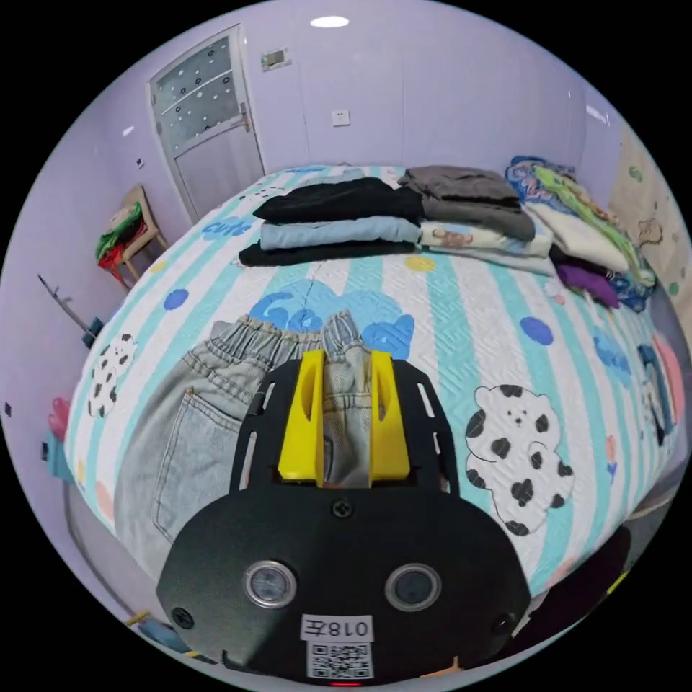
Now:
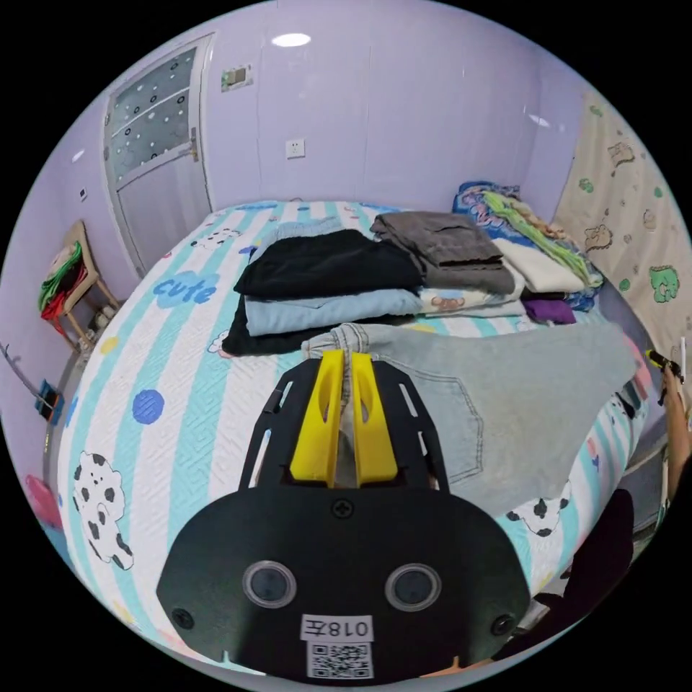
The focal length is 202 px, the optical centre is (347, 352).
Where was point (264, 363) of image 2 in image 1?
[268, 271]
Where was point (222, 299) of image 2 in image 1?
[253, 232]
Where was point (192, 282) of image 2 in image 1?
[234, 223]
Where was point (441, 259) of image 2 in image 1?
[444, 193]
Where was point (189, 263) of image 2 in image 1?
[235, 211]
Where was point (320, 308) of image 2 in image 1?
[318, 228]
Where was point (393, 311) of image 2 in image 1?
[386, 235]
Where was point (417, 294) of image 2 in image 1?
[418, 224]
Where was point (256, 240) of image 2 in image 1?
hidden
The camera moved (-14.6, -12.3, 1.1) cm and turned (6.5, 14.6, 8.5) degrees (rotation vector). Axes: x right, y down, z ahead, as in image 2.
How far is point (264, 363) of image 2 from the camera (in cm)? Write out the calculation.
In image 1: (268, 271)
Lens distortion: too large to triangulate
Depth by eye ≈ 35.7 cm
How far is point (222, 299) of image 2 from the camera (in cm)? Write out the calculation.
In image 1: (253, 232)
Lens distortion: too large to triangulate
Depth by eye ≈ 45.8 cm
